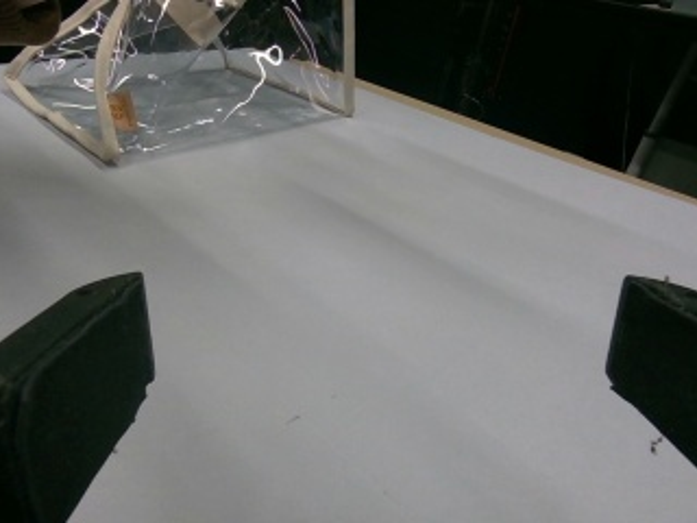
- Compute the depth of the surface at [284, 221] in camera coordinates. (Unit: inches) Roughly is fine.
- 12 in.
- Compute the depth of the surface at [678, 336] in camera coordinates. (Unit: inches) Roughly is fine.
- 3 in.
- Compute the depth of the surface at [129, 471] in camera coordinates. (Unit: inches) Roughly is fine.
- 6 in.
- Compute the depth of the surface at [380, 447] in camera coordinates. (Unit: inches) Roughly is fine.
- 7 in.
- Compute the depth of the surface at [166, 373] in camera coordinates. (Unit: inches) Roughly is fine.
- 7 in.
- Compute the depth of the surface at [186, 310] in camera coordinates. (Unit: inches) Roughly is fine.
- 9 in.
